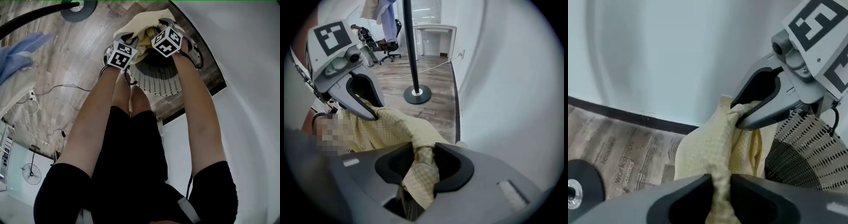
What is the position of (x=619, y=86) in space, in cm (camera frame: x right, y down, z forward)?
(-34.6, -10.3, 38.3)

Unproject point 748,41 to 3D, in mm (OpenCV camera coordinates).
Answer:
(108, -198, 272)

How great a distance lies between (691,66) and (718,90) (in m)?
0.121

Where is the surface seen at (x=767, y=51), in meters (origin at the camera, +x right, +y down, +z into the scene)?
(0.171, -0.181, 0.282)

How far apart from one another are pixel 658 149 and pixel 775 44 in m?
0.536

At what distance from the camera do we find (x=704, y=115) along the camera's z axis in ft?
1.530

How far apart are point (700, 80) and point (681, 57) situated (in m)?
0.091

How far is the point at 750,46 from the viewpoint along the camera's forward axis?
28.2 centimetres

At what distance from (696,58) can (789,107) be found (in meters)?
0.287

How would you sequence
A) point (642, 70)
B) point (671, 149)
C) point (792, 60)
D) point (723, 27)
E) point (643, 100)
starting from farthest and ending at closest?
point (671, 149), point (643, 100), point (642, 70), point (723, 27), point (792, 60)

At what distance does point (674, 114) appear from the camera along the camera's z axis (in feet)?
1.543

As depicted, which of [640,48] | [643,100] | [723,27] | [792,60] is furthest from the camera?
[643,100]

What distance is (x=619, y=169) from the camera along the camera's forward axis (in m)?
0.356

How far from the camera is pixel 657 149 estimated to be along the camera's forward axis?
1.543 ft

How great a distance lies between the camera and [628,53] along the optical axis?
301 millimetres

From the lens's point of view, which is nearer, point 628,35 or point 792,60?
point 792,60

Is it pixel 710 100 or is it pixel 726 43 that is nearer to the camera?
pixel 726 43

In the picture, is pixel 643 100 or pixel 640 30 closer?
pixel 640 30

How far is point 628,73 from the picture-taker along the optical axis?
34.7cm

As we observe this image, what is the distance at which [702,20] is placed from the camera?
0.247m

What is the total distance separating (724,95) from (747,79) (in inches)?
8.46

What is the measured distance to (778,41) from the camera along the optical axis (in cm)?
9.9

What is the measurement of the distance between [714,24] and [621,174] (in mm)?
594
